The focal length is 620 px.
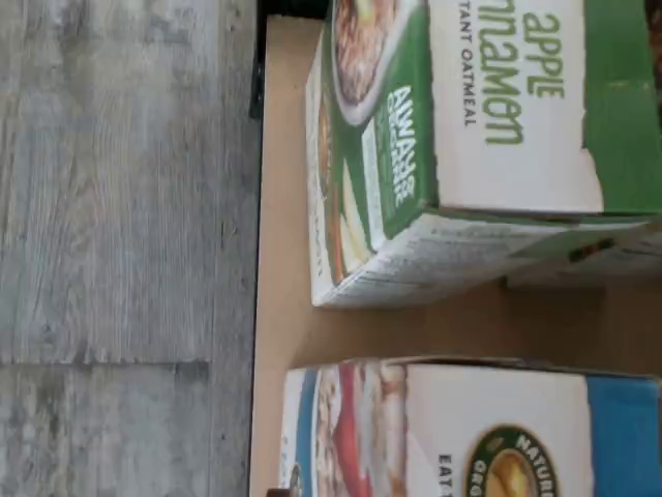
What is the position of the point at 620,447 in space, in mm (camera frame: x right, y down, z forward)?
(61, 41, 138)

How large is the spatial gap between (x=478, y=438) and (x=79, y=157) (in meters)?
0.366

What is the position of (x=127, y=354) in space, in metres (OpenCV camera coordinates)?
(-0.134, 0.060, 0.396)

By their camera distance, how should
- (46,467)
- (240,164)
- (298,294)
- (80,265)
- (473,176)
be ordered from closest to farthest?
(473,176) < (298,294) < (46,467) < (80,265) < (240,164)

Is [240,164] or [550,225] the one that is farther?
[240,164]

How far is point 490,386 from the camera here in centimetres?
13.5

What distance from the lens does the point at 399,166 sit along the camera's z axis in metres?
0.156

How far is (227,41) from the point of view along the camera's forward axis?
1.475 ft

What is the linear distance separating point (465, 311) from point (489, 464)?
0.216 meters

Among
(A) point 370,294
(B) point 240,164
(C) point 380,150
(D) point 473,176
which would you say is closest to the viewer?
(D) point 473,176

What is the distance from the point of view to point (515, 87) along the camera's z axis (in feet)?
0.501

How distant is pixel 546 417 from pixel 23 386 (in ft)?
1.137

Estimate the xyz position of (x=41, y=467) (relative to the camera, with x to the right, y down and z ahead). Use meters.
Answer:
(-0.178, 0.124, 0.376)

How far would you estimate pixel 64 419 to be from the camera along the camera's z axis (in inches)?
15.08

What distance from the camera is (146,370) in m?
0.395

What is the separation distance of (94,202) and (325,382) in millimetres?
271

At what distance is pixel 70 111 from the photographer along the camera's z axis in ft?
1.392

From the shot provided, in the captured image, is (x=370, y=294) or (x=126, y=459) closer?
(x=370, y=294)

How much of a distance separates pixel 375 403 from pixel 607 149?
0.274 feet

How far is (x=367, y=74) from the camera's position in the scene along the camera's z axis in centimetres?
18.7

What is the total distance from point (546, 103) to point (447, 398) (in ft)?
0.249

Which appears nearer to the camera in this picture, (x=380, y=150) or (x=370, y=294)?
(x=380, y=150)

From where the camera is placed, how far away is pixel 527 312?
34.6 centimetres
